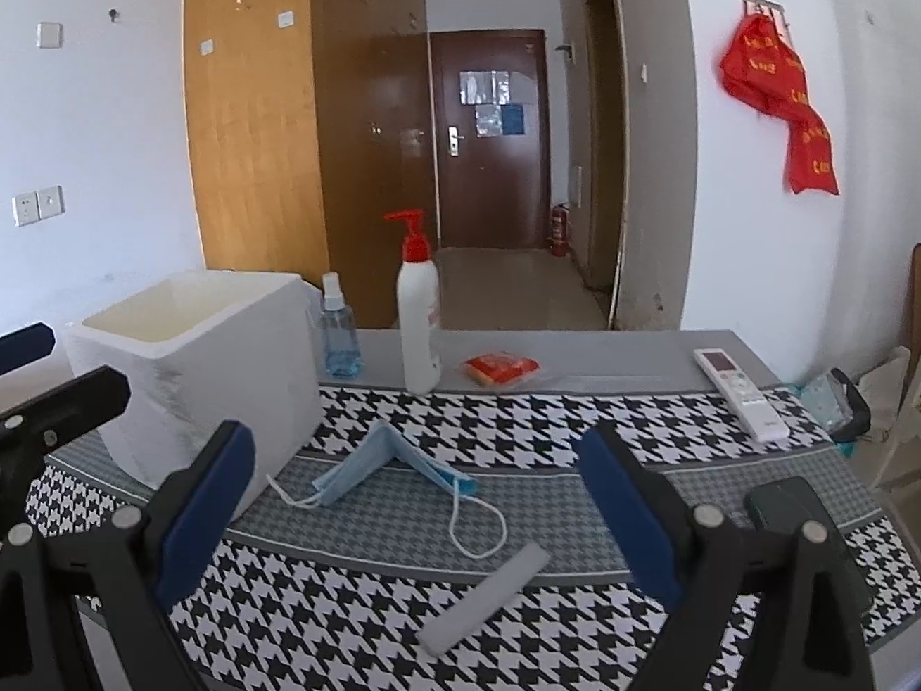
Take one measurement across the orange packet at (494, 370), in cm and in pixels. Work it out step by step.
Physical size ~ 8.4 cm
Opposite edges: (465, 370), (537, 370)
Size in the image = 537 - 465 = 72 px
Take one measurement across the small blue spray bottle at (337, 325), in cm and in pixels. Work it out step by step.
Physical size ~ 13.5 cm
Opposite edges: (329, 271), (345, 379)
Size in the image = sqrt((345 - 329)**2 + (379 - 271)**2) = 109 px
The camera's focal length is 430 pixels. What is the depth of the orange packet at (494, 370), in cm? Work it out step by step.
Distance from the camera = focal length * physical size / size in the image = 430 * 8.4 / 72 = 50.2 cm
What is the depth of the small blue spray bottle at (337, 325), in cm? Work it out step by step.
Distance from the camera = focal length * physical size / size in the image = 430 * 13.5 / 109 = 53.3 cm
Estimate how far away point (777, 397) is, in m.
0.380
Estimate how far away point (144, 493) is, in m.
0.323
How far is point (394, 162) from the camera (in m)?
2.434
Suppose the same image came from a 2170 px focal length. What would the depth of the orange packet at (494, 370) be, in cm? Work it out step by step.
Distance from the camera = focal length * physical size / size in the image = 2170 * 8.4 / 72 = 253.2 cm
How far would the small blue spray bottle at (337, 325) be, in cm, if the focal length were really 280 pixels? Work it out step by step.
Distance from the camera = focal length * physical size / size in the image = 280 * 13.5 / 109 = 34.7 cm
